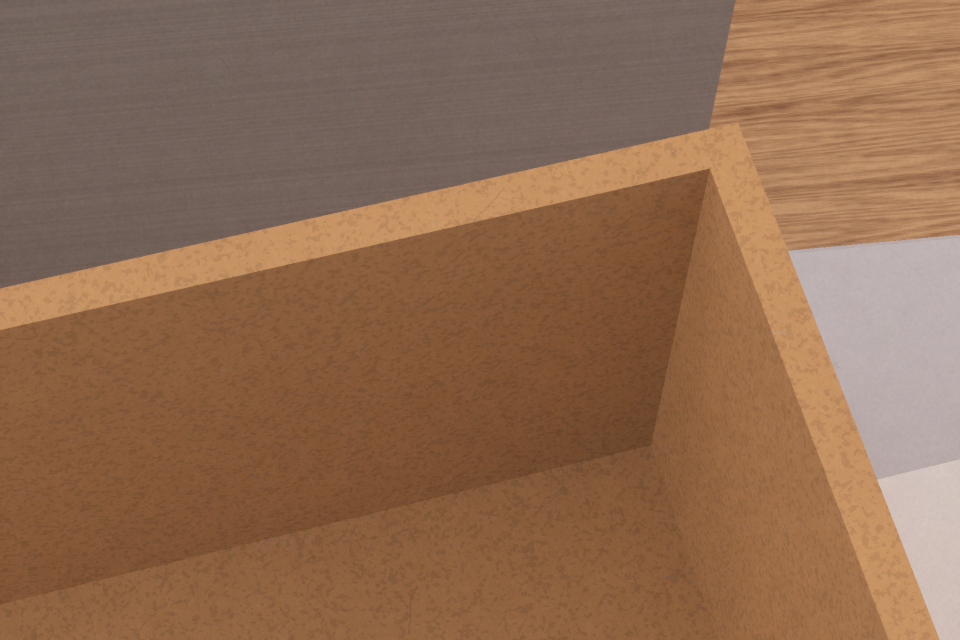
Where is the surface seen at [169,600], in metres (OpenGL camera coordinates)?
(-0.067, -0.060, -0.505)

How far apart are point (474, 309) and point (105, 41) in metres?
0.605

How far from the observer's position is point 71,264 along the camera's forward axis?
1179 millimetres

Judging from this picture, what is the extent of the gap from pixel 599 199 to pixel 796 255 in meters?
0.142

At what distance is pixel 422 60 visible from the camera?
3.470 ft

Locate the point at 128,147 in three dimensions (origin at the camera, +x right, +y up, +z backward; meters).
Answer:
(-0.163, 0.080, -1.091)

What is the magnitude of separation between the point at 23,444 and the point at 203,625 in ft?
0.256

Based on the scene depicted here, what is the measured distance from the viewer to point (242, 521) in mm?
500

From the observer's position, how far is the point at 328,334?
43.7 centimetres

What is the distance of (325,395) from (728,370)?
0.079 meters

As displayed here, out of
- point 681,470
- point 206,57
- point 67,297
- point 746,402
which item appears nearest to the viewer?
point 67,297

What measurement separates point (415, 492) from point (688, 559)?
0.061 meters

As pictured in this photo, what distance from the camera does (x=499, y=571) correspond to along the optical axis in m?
0.510

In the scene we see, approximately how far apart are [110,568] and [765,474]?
15.1 cm

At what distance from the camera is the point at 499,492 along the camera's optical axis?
518 millimetres

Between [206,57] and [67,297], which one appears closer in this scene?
[67,297]

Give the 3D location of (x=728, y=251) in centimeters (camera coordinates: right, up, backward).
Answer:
(4.5, 1.2, -42.2)

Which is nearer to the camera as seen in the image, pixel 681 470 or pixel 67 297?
pixel 67 297

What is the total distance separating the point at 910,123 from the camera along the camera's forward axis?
5.578 feet

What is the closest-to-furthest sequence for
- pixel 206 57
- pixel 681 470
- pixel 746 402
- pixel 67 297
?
pixel 67 297 < pixel 746 402 < pixel 681 470 < pixel 206 57

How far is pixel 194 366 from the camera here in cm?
43.3

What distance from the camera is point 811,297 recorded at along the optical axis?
0.547m
